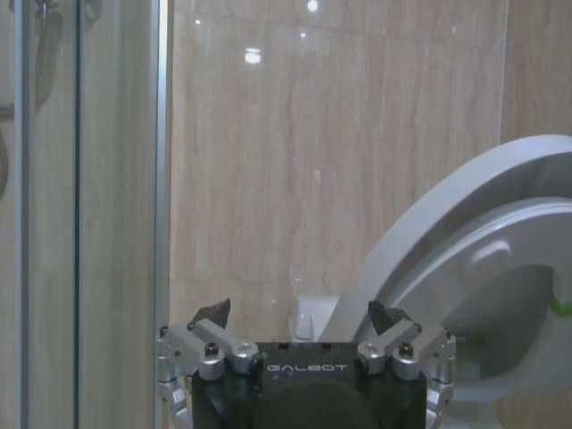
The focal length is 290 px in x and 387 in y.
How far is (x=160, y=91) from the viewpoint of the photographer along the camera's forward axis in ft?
2.56

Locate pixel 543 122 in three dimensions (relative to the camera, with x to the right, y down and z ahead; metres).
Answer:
(0.736, -0.203, 0.824)

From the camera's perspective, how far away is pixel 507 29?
956mm

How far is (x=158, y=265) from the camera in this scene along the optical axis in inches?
30.45

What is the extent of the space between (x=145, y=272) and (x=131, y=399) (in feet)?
0.75

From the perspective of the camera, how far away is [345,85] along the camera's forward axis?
2.969 feet

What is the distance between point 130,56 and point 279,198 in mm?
465

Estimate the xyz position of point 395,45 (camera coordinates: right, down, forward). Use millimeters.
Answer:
(343, -412, 921)

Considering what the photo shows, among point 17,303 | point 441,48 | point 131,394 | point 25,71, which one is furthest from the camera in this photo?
point 441,48

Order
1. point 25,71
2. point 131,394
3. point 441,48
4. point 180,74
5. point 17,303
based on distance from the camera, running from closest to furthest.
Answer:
point 17,303, point 25,71, point 131,394, point 180,74, point 441,48

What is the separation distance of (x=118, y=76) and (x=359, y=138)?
2.169 feet

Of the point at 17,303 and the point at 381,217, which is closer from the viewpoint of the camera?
the point at 17,303

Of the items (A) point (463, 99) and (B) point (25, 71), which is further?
(A) point (463, 99)

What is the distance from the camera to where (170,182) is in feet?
2.73

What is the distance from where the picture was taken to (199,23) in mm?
847

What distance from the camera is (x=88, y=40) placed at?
485mm

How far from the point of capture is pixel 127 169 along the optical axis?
66.5 cm

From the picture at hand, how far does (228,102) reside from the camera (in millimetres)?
859

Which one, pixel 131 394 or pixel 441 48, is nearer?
pixel 131 394

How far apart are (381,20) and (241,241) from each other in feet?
2.23

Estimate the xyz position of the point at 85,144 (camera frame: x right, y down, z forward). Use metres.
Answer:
(-0.329, -0.088, 0.467)

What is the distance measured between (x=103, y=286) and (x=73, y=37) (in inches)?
12.80

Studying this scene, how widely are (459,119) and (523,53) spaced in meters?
0.22
